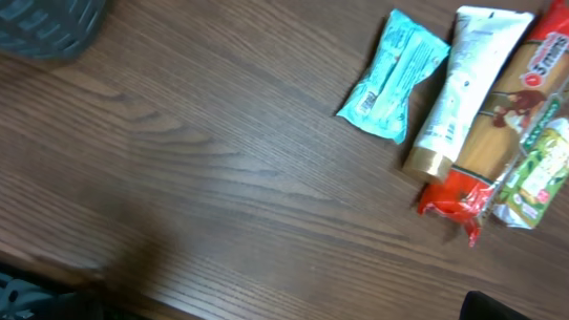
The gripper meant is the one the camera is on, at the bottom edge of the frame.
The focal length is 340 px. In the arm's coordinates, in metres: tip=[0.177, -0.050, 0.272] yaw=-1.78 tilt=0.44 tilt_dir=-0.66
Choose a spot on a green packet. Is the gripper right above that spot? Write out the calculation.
Green packet: pixel (538, 177)
Where the gripper would land: (222, 205)
Gap right in the image ≈ 0.374 m
Gap up in the image ≈ 0.033 m
Image right, in the arm's axes = (cos(yaw), sin(yaw)) = (cos(-1.78), sin(-1.78)) = (-0.208, -0.978)
Image up, in the arm's axes = (-sin(yaw), cos(yaw)) = (0.978, -0.208)
Move = gap right · image right + gap up · image up = 0.374 · (-0.208, -0.978) + 0.033 · (0.978, -0.208) = (-0.046, -0.373) m
Target = tip + move = (0.177, -0.050) + (-0.046, -0.373) = (0.131, -0.423) m
Distance to move = √((-0.046)² + (-0.373)²) = 0.376 m
Lined up (within 0.02 m)? 0.376 ≥ 0.02, so no
